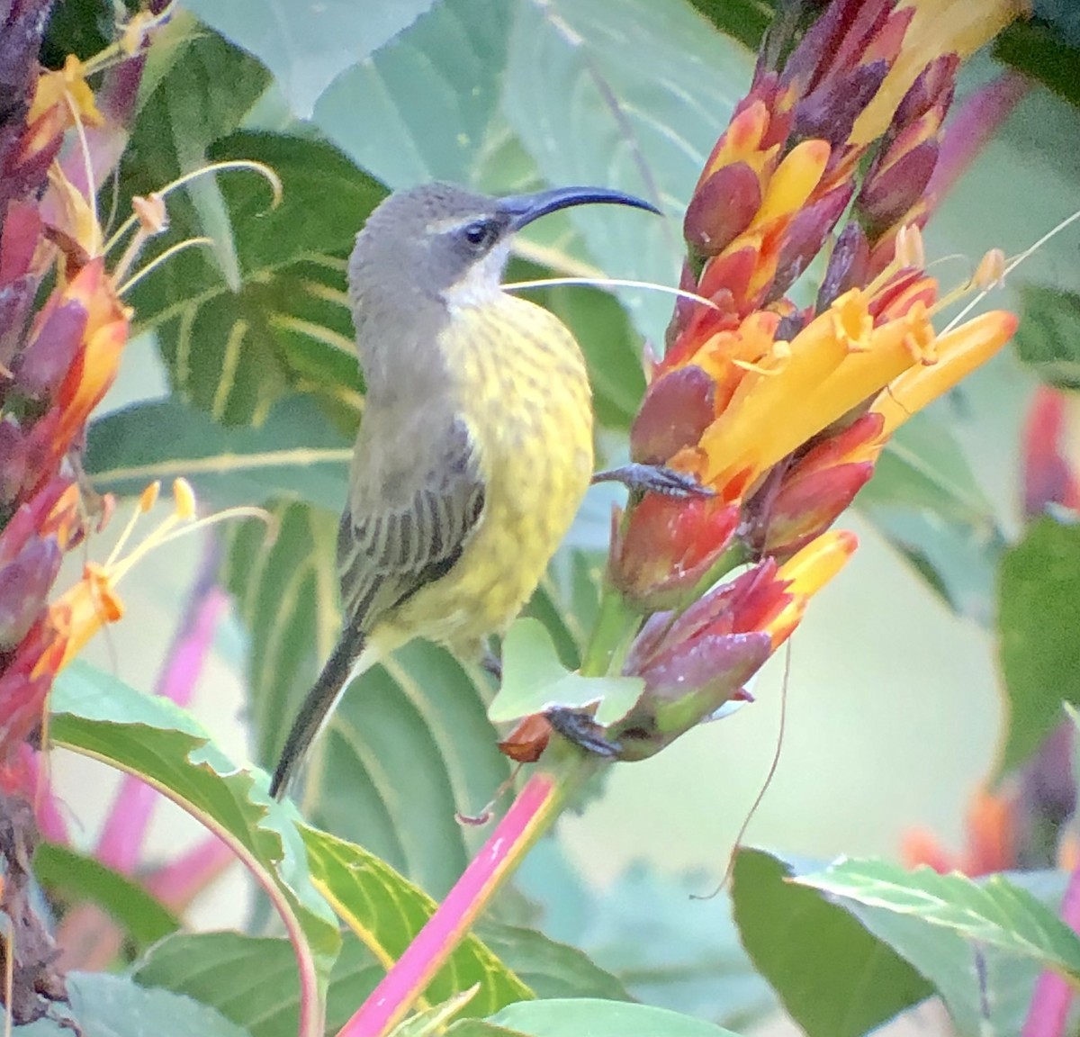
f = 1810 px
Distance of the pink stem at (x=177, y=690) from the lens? Approx. 360 mm
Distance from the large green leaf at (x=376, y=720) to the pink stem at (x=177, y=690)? Approx. 44 mm
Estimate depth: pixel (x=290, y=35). Approx. 240 mm
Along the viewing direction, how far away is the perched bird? Approx. 315 mm
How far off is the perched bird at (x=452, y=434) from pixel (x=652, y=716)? Approx. 114 mm
